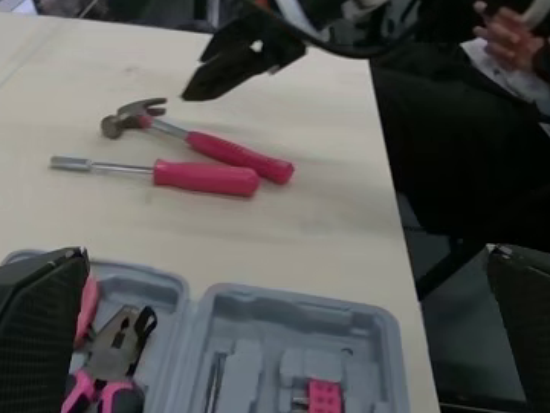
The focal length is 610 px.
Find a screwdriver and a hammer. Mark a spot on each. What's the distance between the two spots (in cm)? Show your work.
Screwdriver: pixel (193, 176), depth ≈ 48.1 cm
Hammer: pixel (142, 113), depth ≈ 55.3 cm
Offset in the image plane ≈ 8.1 cm
Depth offset = 55.3 − 48.1 = 7.2 cm
Total distance = √(offset in the image plane² + depth offset²) = √(8.1² + 7.2²) = 10.8 cm
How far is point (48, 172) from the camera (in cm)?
49.8
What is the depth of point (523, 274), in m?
0.091
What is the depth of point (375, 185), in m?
0.520
